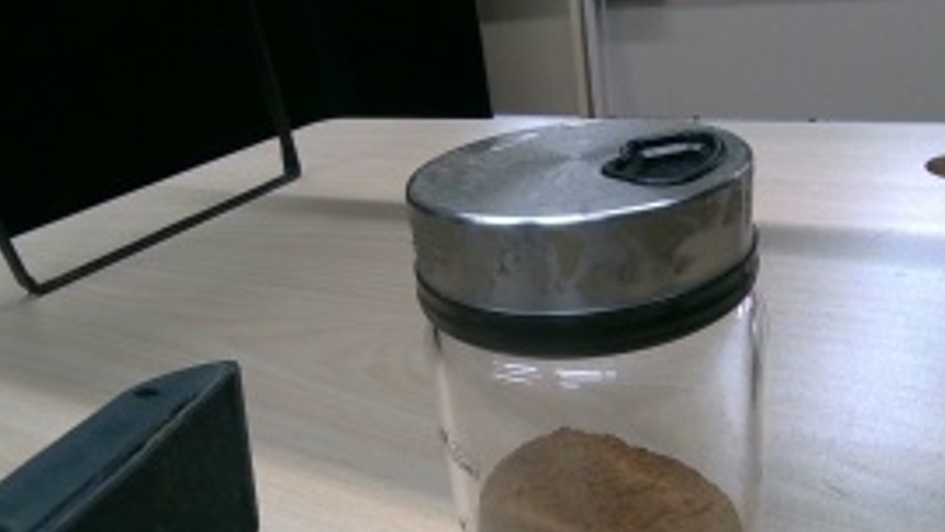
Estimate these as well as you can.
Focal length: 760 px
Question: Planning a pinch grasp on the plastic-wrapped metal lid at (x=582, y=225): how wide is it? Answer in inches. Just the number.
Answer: 2.0

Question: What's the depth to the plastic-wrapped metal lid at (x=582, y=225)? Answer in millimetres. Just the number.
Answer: 100

